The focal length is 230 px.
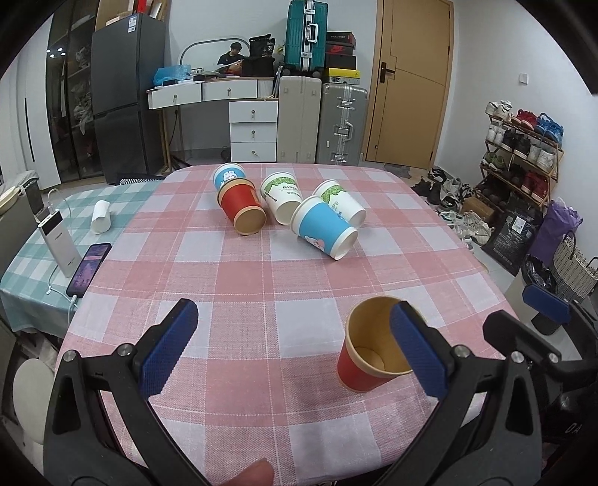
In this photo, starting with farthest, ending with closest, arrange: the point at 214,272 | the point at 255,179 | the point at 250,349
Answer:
the point at 255,179, the point at 214,272, the point at 250,349

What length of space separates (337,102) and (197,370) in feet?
5.536

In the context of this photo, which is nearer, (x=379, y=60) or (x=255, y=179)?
(x=255, y=179)

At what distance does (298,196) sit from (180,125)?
1977mm

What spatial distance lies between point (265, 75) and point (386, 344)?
5.660 feet

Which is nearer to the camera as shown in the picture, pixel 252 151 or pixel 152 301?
pixel 152 301

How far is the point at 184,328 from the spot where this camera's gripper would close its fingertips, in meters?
0.063

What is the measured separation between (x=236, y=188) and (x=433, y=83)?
2641 mm

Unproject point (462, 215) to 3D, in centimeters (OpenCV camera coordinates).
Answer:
(120.6, -14.5, 130.6)

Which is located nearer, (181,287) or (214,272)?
(181,287)

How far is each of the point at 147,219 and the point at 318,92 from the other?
1.460 m

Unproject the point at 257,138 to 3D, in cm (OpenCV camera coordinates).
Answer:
(-26.0, -71.8, 157.0)

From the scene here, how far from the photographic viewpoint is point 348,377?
0.175 metres

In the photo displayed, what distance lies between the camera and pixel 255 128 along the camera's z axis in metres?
1.515

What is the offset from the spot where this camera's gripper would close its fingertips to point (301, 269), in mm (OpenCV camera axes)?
(11, 12, 195)

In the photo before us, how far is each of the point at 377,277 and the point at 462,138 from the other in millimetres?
2548

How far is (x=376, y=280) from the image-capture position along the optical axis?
1.022 ft

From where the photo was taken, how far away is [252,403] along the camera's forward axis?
0.173 metres

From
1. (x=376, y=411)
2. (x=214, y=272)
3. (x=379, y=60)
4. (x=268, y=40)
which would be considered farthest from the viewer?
(x=379, y=60)

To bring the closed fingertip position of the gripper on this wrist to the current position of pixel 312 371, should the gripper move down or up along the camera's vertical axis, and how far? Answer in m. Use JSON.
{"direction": "down", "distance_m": 0.103}

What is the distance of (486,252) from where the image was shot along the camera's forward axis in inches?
43.26

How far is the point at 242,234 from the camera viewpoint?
0.381m

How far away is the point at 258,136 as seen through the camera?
5.113ft

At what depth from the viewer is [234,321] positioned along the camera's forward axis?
0.249 m

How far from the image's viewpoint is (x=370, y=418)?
160 millimetres

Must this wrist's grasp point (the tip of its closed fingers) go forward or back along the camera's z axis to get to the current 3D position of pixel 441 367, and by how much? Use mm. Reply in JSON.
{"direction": "back", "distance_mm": 70}

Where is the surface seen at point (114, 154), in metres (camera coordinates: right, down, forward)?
(-1.501, -0.689, 1.414)
